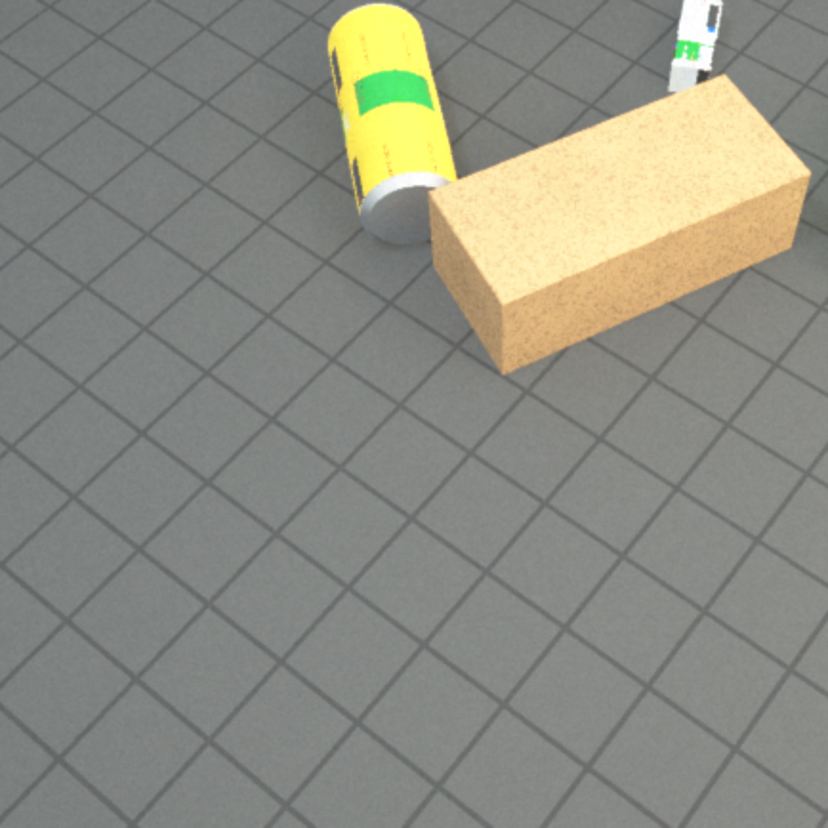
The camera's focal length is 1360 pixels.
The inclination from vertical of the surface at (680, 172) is 90 deg.
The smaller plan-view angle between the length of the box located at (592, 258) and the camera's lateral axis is 26 deg.
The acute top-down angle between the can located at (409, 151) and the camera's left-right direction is 81 deg.
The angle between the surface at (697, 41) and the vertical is 90 deg.
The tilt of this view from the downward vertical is 32 deg.
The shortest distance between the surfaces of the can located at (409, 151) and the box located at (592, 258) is 0.4 in.
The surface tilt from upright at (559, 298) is 0 deg.
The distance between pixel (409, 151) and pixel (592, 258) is 4.5 in.
